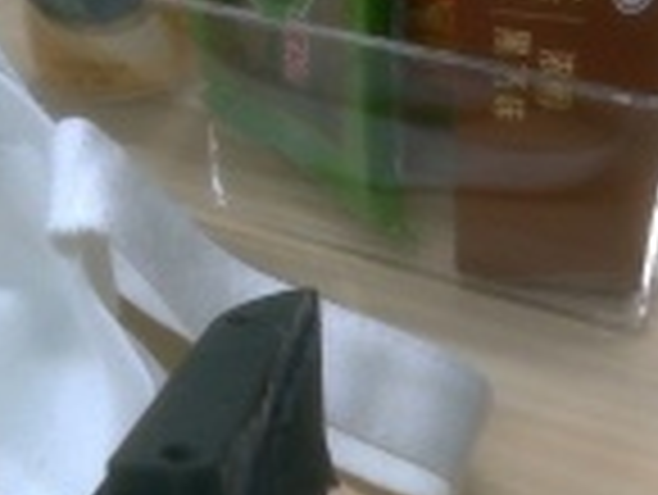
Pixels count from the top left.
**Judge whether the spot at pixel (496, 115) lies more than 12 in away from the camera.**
No

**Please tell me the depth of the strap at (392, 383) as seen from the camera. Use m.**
Approximately 0.188 m

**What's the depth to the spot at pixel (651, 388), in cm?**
Approximately 25.3 cm

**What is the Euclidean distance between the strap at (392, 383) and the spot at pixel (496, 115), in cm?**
Approximately 8.5 cm

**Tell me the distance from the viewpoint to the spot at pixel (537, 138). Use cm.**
Approximately 24.2 cm

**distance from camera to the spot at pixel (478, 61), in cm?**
Approximately 23.5 cm

